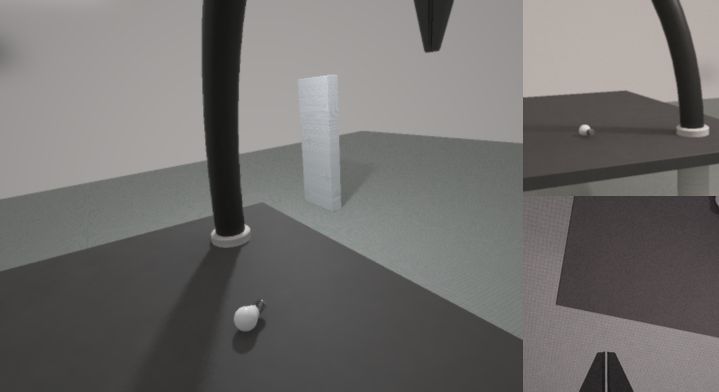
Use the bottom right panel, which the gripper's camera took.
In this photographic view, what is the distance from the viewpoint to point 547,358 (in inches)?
50.97

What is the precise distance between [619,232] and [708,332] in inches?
11.64

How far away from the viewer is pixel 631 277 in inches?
18.37

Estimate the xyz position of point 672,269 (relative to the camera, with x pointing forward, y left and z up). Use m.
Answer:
(0.466, -0.098, 0.048)

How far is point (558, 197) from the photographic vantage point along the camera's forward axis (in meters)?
0.959

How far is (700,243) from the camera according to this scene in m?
0.449

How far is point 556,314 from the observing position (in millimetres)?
1183

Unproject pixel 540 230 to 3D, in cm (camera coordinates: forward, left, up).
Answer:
(100.7, 35.0, 27.7)

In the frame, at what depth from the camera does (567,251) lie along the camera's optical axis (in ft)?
1.430

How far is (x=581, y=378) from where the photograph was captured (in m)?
1.369

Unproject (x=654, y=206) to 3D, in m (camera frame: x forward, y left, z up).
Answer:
(0.415, -0.059, 0.152)

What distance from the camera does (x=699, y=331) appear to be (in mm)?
531

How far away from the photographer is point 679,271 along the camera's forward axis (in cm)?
46.9

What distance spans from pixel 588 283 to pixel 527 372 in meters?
1.088
